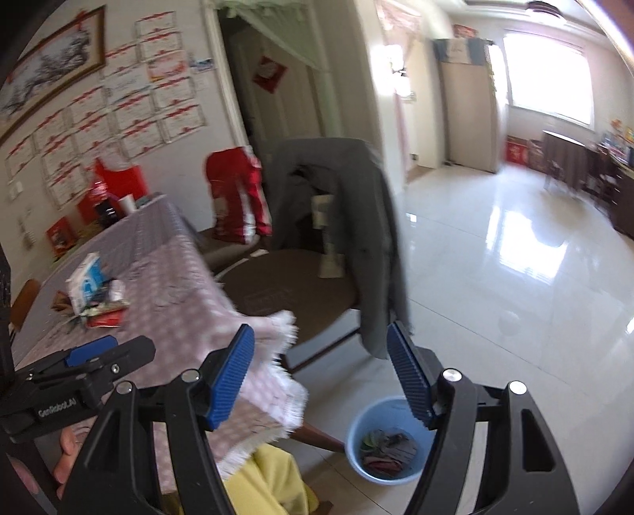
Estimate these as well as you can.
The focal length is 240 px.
Which would the camera see as farther away: the surface at (410, 184) or the surface at (480, 403)? The surface at (410, 184)
how far away is the surface at (382, 61) from the camera in this shot
Report lengths in feet. 4.6 feet
What's the range from the camera to the surface at (235, 113), in feet? 4.3 feet
In terms of distance from the camera, by what margin does the surface at (264, 132) exceed the surface at (296, 89), in feet? 1.5 feet
What's the distance to the surface at (230, 111) from the camera position, in feet? 4.2 feet
